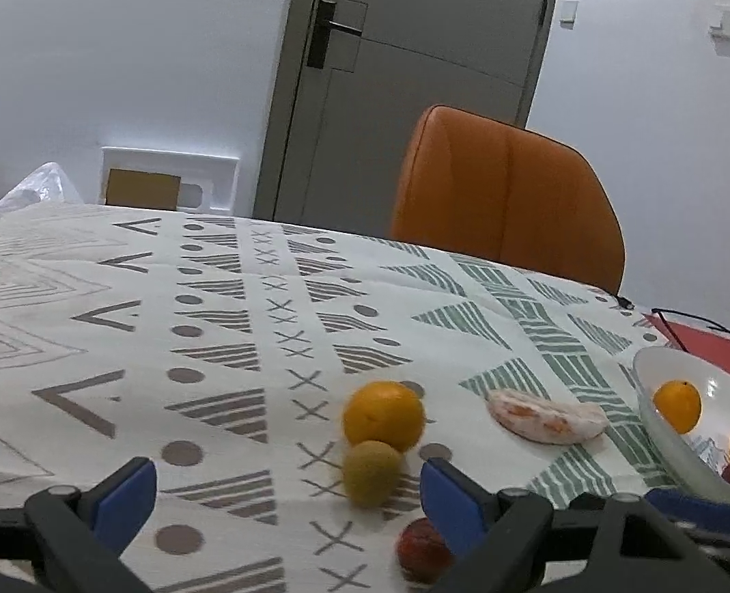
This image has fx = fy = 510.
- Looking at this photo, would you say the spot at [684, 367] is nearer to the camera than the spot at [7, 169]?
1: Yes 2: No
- 1
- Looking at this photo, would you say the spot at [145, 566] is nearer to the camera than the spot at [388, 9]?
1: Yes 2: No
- 1
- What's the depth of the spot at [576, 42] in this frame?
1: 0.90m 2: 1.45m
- 2
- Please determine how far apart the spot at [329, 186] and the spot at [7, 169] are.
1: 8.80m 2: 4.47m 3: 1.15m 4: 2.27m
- 3
